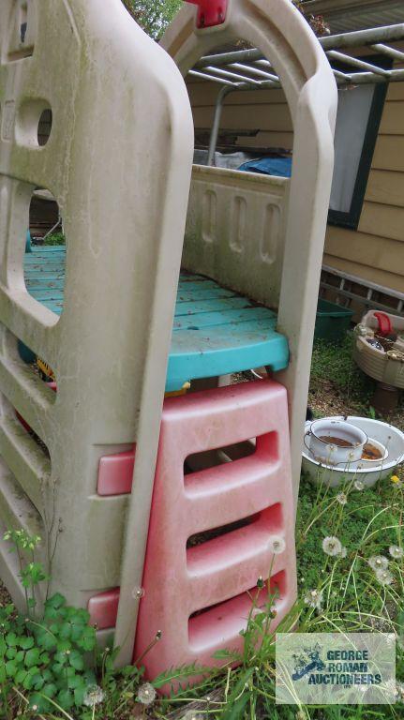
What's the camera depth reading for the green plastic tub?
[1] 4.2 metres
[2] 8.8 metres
1
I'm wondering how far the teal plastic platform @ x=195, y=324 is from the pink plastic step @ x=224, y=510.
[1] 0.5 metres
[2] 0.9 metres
1
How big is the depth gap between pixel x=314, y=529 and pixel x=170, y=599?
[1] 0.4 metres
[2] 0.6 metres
2
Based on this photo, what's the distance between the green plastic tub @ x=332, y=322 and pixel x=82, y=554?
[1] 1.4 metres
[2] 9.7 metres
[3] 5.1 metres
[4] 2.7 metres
4
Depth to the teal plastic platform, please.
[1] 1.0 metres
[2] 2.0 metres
2
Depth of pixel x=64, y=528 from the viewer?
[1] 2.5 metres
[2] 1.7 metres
2
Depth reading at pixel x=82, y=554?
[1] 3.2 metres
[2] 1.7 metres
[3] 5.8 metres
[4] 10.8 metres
2
